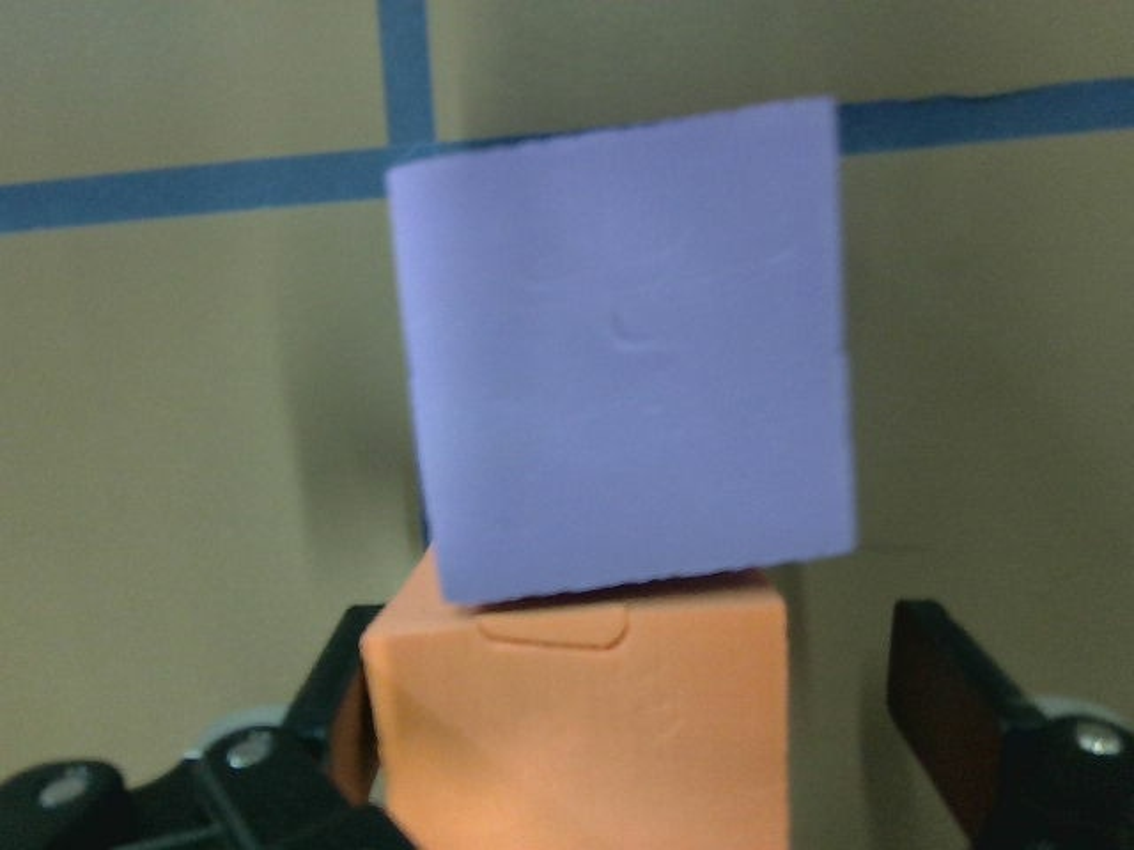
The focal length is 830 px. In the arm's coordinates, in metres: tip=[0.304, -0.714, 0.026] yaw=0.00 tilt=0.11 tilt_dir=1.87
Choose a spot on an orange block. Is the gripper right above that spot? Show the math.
Orange block: at (585, 726)
Going straight down, the gripper lands at: (641, 623)
Offset right in the image ~ -0.009 m
Offset up in the image ~ -0.001 m
Image right, in the arm's axes = (cos(yaw), sin(yaw)) = (cos(0.00), sin(0.00)) = (1.000, 0.000)
Image up, in the arm's axes = (-sin(yaw), cos(yaw)) = (0.000, 1.000)
Move = offset right * image right + offset up * image up = -0.009 * (1.000, 0.000) + (-0.001) * (0.000, 1.000) = (-0.009, -0.001) m
New position = tip + move = (0.304, -0.714) + (-0.009, -0.001) = (0.295, -0.715) m
Length of the move = sqrt((-0.009)**2 + (-0.001)**2) = 0.009 m
Lined up (within 0.02 m)? 0.009 < 0.02, so yes
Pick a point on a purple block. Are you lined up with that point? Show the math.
Purple block: at (621, 346)
Going straight down, the gripper lands at: (641, 623)
Offset right in the image ~ -0.003 m
Offset up in the image ~ 0.054 m
Image right, in the arm's axes = (cos(yaw), sin(yaw)) = (cos(0.00), sin(0.00)) = (1.000, 0.000)
Image up, in the arm's axes = (-sin(yaw), cos(yaw)) = (0.000, 1.000)
Move = offset right * image right + offset up * image up = -0.003 * (1.000, 0.000) + 0.054 * (0.000, 1.000) = (-0.003, 0.054) m
New position = tip + move = (0.304, -0.714) + (-0.003, 0.054) = (0.301, -0.660) m
Length of the move = sqrt((-0.003)**2 + 0.054**2) = 0.054 m
Lined up (within 0.02 m)? 0.054 >= 0.02, so no
